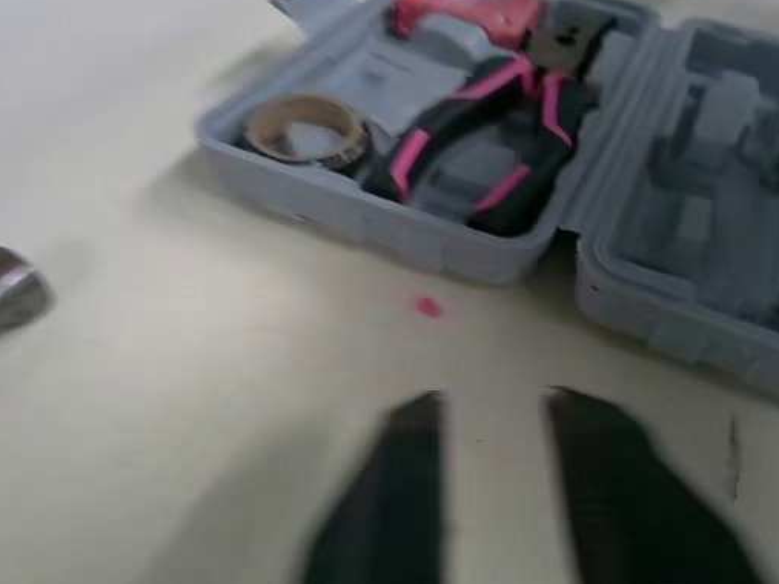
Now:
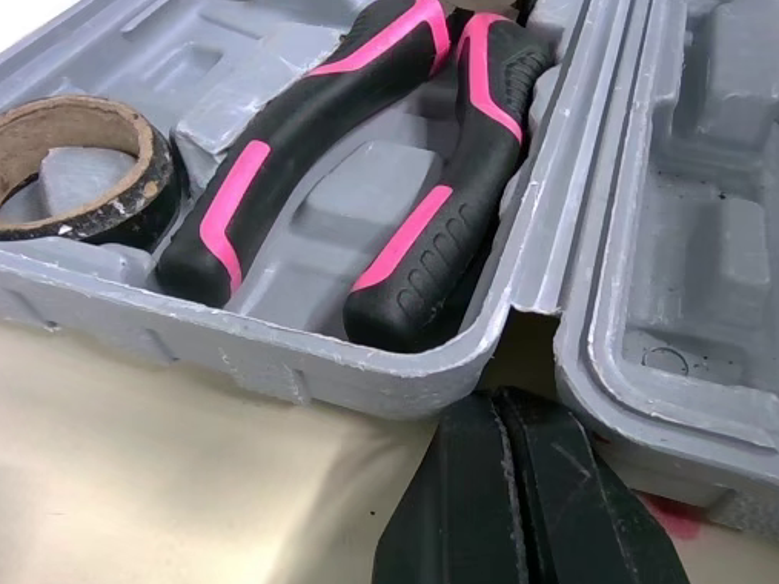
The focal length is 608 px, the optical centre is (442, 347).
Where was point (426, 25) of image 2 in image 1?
[520, 76]
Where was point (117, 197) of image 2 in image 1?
[343, 151]
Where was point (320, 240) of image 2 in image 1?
[446, 192]
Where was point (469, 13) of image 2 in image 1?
[546, 70]
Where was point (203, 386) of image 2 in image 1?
[373, 263]
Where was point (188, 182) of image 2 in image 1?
[374, 151]
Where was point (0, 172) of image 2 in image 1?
[267, 132]
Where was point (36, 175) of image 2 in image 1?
[282, 137]
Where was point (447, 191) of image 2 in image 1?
[528, 168]
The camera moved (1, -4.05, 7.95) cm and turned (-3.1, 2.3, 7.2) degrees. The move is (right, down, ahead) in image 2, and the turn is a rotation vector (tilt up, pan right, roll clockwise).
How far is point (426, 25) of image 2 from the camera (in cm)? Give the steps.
Match in image 1: (520, 76)
Lens distortion: small
Corrected for the turn = (520, 76) rotated by (3.1, -2.3, -7.2) degrees = (460, 30)
Parallax in x = 460 - 426 = 34 px
Pixels from centre = 460 - 442 = 18 px
Depth = (focal length * move right - pixels from centre * move ahead) / parallax = (608 * 1 - 18 * 7.95) / 34 = (608 - 143.1) / 34 = 464.9 / 34 = 13.7 cm
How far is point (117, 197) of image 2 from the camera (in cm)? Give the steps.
Match in image 1: (343, 151)
Lens distortion: small
Corrected for the turn = (343, 151) rotated by (3.1, -2.3, -7.2) degrees = (289, 128)
Parallax in x = 289 - 117 = 172 px
Pixels from centre = 289 - 442 = -153 px
Depth = (focal length * move right - pixels from centre * move ahead) / parallax = (608 * 1 - (-153) * 7.95) / 172 = (608 - (-1216.35)) / 172 = 1824.35 / 172 = 10.6 cm
